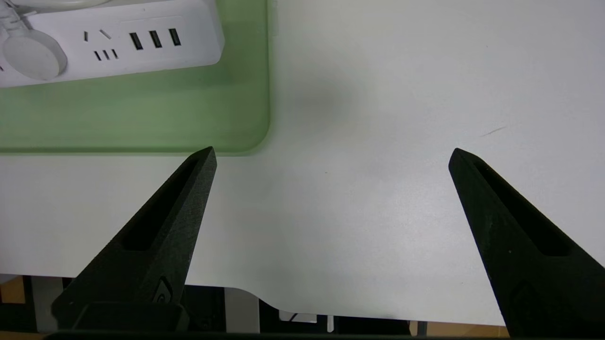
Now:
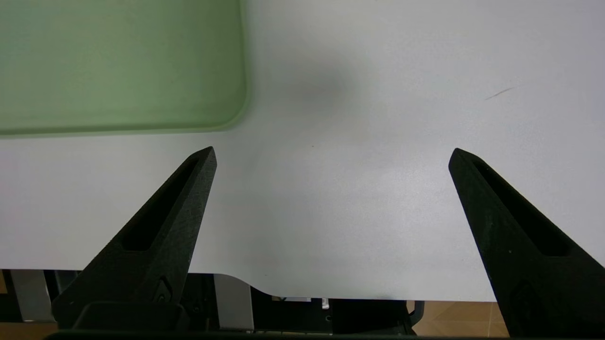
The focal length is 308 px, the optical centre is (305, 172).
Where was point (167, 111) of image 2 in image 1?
[197, 137]
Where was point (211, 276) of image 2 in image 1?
[222, 292]
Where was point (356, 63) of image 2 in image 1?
[366, 101]
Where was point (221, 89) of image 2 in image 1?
[246, 119]
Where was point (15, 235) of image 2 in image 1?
[48, 244]
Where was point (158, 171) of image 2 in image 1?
hidden
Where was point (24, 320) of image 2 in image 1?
[38, 330]
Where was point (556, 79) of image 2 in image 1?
[543, 120]
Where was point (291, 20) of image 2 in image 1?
[310, 62]
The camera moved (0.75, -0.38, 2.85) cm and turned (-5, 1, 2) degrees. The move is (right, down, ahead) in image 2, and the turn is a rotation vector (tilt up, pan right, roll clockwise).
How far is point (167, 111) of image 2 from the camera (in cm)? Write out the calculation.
In image 1: (197, 137)
Lens distortion: small
Corrected for the turn = (197, 137) rotated by (5, -1, -2) degrees = (188, 113)
Disparity in x = 188 − 167 = 21 px
Pixels from centre = 188 − 305 = -117 px
Depth = (focal length × move right − pixels from centre × move ahead) / disparity = (308 × 0.75 − (-117) × 2.85) / 21 = (231 − (-333.45)) / 21 = 564.45 / 21 = 26.9 cm
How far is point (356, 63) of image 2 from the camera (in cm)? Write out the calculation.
In image 1: (366, 101)
Lens distortion: small
Corrected for the turn = (366, 101) rotated by (5, -1, -2) degrees = (359, 70)
Disparity in y = 70 − 63 = 7 px, too small to triangulate
Estimated depth ≈ 24.4 cm
